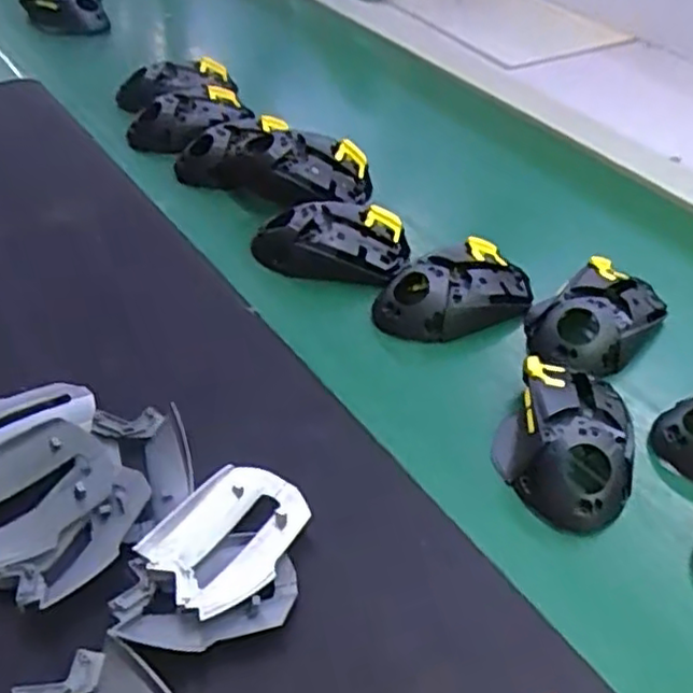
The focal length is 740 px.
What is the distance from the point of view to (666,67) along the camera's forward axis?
1.04 metres

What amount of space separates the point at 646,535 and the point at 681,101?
0.88 meters

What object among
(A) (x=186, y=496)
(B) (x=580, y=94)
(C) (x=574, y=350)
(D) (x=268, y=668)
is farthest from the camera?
(B) (x=580, y=94)

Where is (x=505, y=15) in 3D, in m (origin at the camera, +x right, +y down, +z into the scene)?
(0.245, -0.511, 1.140)

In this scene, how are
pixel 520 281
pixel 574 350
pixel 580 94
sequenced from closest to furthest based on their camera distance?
pixel 574 350
pixel 520 281
pixel 580 94

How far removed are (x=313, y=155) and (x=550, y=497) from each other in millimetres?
347

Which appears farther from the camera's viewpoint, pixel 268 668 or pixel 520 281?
pixel 520 281

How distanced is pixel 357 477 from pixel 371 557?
4.6 cm

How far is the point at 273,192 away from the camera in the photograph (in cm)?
61.1

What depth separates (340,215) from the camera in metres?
0.56

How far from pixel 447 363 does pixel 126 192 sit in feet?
0.94

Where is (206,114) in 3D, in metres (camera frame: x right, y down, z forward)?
(-0.131, -0.216, 0.692)

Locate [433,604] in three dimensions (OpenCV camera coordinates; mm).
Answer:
(42, 124, 358)

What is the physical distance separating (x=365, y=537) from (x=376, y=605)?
0.03m

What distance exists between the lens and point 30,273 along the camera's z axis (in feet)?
1.83

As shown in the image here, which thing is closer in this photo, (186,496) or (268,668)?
(268,668)

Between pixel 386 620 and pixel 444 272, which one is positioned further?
pixel 444 272

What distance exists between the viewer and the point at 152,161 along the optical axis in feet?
2.20

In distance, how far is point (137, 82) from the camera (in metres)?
0.77

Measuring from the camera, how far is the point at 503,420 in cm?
46.0

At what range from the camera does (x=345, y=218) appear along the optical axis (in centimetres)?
56.2

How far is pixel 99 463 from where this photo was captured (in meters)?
0.40

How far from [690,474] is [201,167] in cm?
45.5
